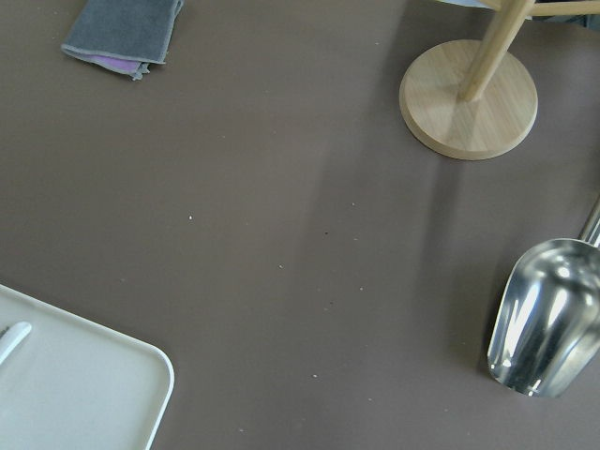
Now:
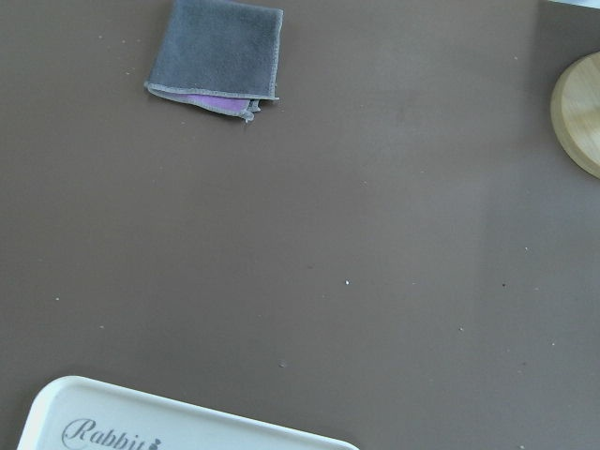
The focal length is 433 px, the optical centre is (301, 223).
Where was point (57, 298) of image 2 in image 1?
out of view
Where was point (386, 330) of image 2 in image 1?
[215, 260]
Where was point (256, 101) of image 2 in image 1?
[146, 64]
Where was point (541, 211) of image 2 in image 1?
[373, 173]
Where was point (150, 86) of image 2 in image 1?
[63, 46]
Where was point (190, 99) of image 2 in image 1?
[93, 59]
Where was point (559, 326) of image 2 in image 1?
[369, 273]
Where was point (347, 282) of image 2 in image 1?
[190, 217]
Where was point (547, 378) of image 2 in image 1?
[348, 316]
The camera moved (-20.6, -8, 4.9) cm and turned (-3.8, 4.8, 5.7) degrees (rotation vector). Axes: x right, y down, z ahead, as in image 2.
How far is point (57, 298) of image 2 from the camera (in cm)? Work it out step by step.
Match in image 1: out of view, so can't triangulate
Depth ≈ 41.3 cm
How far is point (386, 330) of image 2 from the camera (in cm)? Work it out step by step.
Match in image 1: (215, 260)
Lens distortion: small
Corrected for the turn = (215, 260) rotated by (3.8, -4.8, -5.7) degrees = (180, 242)
Disparity in x = 180 - 386 = -206 px
Pixels from centre = 180 - 301 = -121 px
Depth = (focal length * move right - pixels from centre * move ahead) / disparity = (433 * (-20.6) - (-121) * 4.9) / (-206) = (-8919.8 - (-592.9)) / (-206) = -8326.9 / (-206) = 40.4 cm
